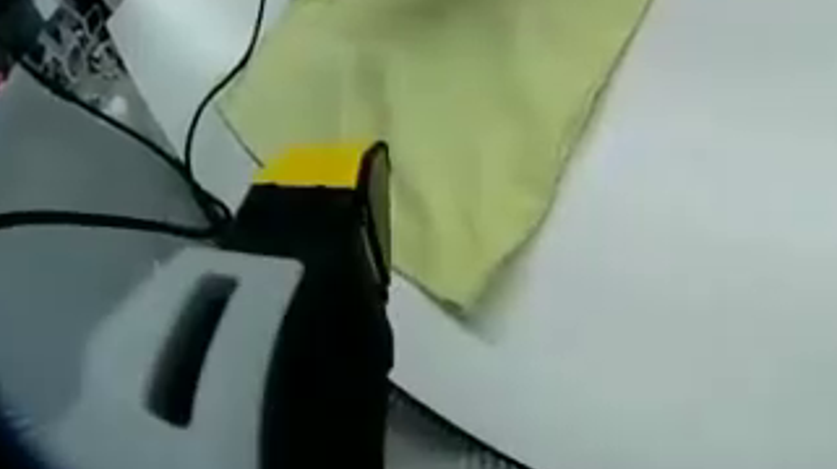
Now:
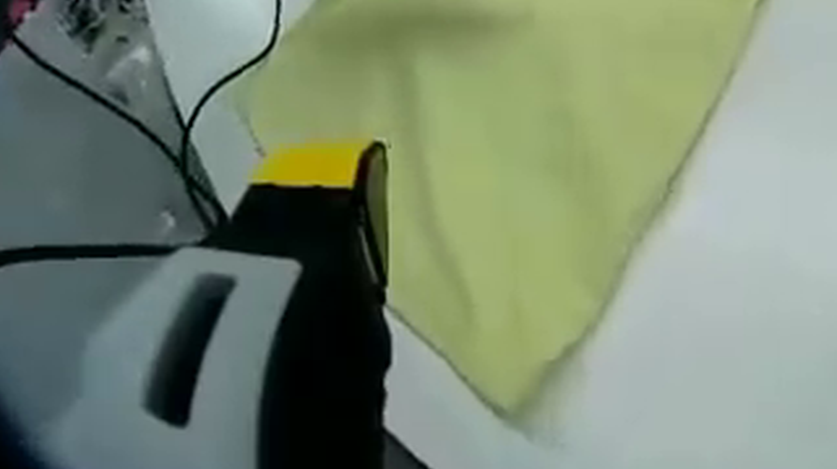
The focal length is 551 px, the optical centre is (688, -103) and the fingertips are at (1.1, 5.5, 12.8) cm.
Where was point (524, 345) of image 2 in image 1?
[478, 251]
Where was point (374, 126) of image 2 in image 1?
[350, 112]
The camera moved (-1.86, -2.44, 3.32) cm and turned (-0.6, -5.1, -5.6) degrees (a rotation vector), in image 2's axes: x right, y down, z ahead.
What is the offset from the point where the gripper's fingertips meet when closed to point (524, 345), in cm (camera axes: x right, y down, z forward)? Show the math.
In image 1: (478, 251)
Lens distortion: too large to triangulate
Depth ≈ 11.9 cm
Right of the camera ≈ -4.9 cm
Down from the camera ≈ 13.5 cm
Offset = (right, down, depth) - fingertips = (-4.9, 13.5, 11.9) - (1.1, 5.5, 12.8) = (-6.0, 8.0, -0.9) cm
Between the fingers? no
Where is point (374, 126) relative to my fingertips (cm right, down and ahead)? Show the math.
In image 1: (350, 112)
Lens distortion: too large to triangulate
Depth ≈ 22.5 cm
Right of the camera ≈ -15.7 cm
Down from the camera ≈ 11.4 cm
Offset = (right, down, depth) - fingertips = (-15.7, 11.4, 22.5) - (1.1, 5.5, 12.8) = (-16.8, 5.9, 9.7) cm
Between the fingers? no
